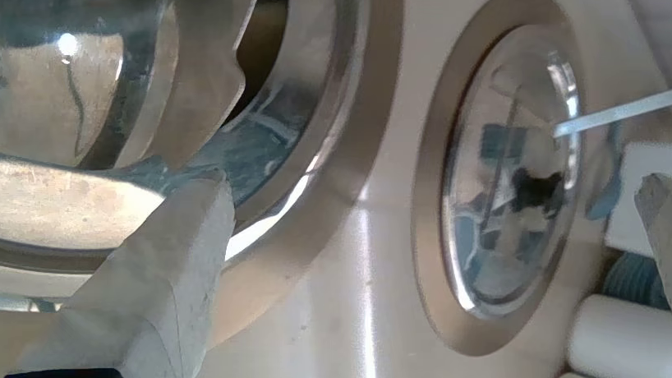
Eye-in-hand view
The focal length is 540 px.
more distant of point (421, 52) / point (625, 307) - point (625, 307)
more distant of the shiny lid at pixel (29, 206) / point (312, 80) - point (312, 80)
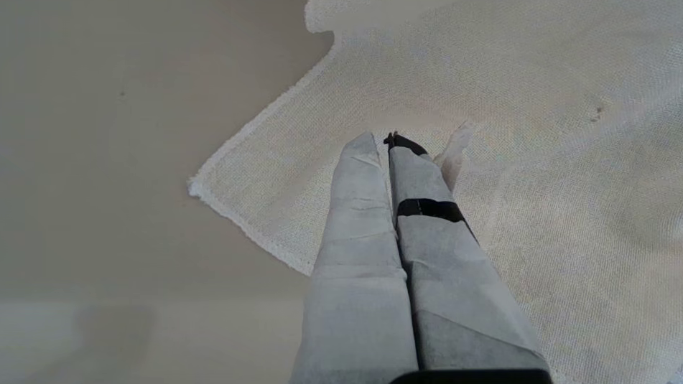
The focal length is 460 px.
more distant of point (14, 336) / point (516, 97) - point (14, 336)
